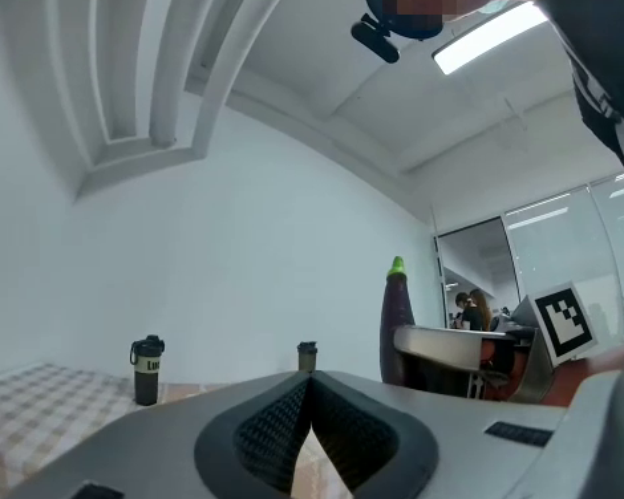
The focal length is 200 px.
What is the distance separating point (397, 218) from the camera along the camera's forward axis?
2.11 m

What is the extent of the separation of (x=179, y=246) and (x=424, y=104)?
2.75 m

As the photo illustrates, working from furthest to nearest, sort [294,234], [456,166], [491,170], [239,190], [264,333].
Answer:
1. [456,166]
2. [491,170]
3. [294,234]
4. [239,190]
5. [264,333]

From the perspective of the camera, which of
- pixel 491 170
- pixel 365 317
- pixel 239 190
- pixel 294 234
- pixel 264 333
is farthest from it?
pixel 491 170

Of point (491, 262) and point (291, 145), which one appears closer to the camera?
point (291, 145)

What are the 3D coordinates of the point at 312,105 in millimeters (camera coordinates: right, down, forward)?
(2, -1542, 1914)

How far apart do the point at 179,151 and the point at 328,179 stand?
106.1 centimetres

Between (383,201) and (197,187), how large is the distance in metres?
1.72

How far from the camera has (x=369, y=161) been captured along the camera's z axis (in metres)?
2.36

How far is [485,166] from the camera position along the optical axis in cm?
207.5

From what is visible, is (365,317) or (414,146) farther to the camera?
(414,146)

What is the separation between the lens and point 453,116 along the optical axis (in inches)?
76.28

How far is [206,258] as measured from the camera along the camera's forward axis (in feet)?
2.89

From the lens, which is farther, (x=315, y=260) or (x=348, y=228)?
(x=348, y=228)

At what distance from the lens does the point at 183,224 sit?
0.86 meters

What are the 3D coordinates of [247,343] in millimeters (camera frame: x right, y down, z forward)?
(-310, 443, 869)

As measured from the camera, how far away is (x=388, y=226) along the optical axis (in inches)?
75.73

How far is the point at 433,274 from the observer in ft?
7.65

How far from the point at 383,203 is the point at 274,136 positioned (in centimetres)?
124.3

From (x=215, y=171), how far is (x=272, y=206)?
14.98 inches

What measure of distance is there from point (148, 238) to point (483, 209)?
10.874ft

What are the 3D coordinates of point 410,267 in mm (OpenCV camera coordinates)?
(1053, 180, 1991)

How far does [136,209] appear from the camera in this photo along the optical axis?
29.22 inches
